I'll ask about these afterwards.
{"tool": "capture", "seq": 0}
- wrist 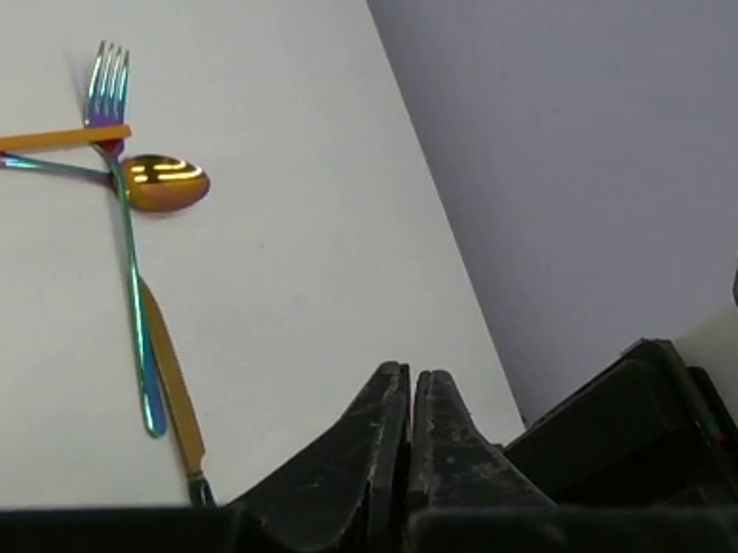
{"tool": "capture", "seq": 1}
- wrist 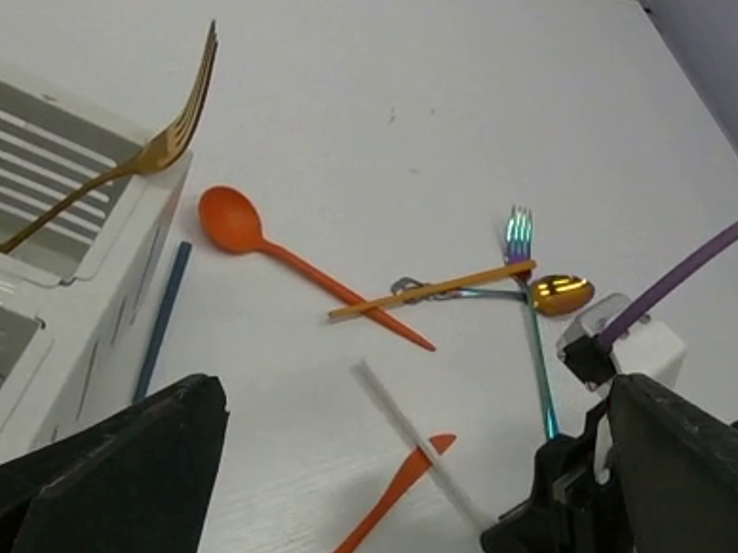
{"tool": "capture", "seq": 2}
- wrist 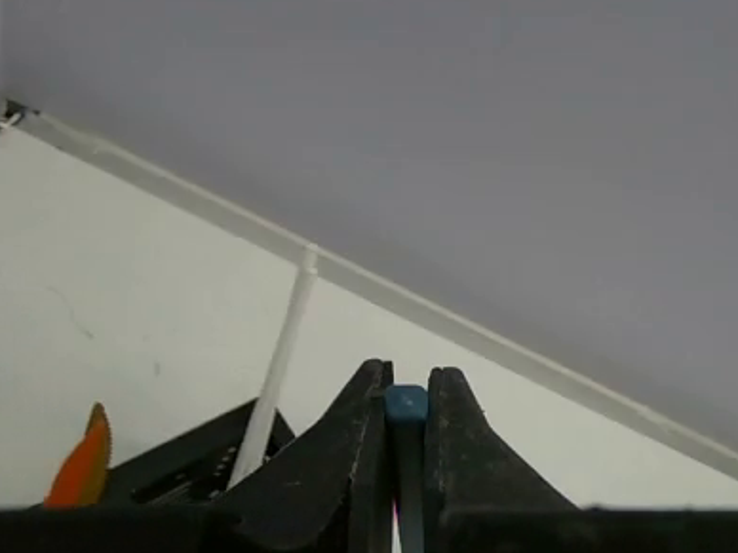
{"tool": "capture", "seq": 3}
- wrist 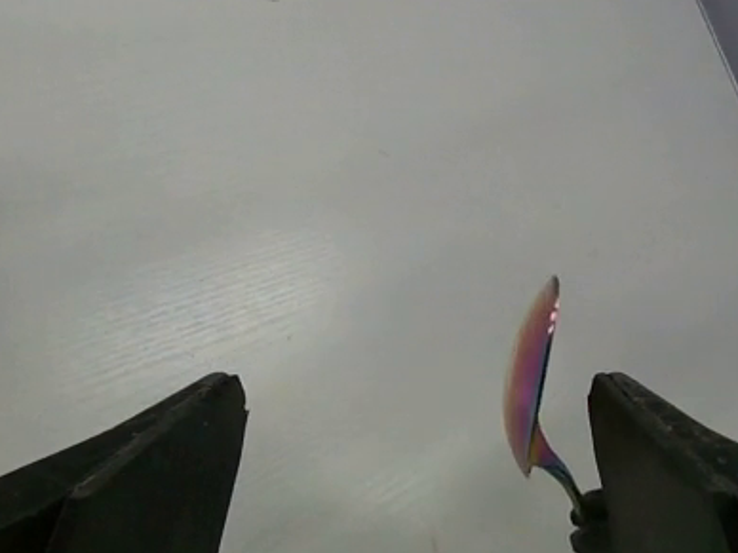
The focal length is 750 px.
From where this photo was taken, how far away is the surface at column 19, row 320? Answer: Its depth is about 33 cm.
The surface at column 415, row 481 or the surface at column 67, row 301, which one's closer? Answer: That would be the surface at column 67, row 301.
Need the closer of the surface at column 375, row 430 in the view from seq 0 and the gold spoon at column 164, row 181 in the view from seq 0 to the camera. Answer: The surface at column 375, row 430 in the view from seq 0 is closest.
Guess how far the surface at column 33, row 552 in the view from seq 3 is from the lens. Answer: Approximately 8 cm.
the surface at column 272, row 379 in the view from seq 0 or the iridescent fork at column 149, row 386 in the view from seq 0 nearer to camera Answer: The iridescent fork at column 149, row 386 in the view from seq 0, by the look of it.
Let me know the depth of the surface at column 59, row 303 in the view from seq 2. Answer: Maybe 53 cm.
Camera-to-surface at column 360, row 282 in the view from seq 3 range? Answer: Its depth is about 41 cm.
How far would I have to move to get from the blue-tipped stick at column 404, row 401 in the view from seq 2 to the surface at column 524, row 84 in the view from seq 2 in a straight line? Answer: Best guess: 41 cm.
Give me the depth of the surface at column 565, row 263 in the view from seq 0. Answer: 78 cm.
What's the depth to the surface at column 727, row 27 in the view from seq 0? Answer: Estimated at 67 cm.
